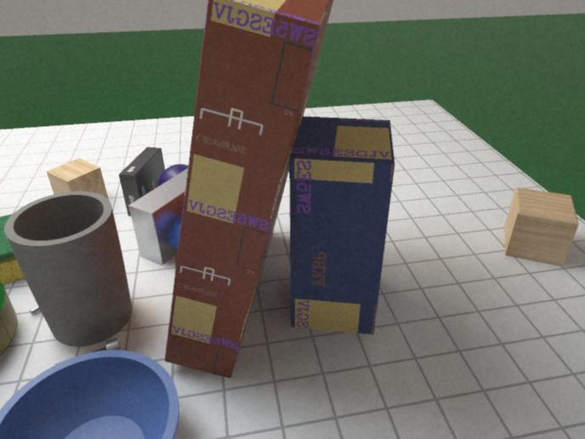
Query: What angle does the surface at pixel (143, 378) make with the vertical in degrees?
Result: 19
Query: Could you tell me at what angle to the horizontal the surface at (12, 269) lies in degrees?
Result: 90
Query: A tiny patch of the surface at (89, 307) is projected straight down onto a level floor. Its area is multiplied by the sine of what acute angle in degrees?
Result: 3
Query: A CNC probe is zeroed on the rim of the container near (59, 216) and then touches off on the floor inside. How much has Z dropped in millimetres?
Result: 83
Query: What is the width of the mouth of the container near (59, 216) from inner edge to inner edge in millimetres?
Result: 52
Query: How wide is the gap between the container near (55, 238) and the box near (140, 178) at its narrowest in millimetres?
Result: 99
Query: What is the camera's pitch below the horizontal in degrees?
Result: 34
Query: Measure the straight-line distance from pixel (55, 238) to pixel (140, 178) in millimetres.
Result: 124
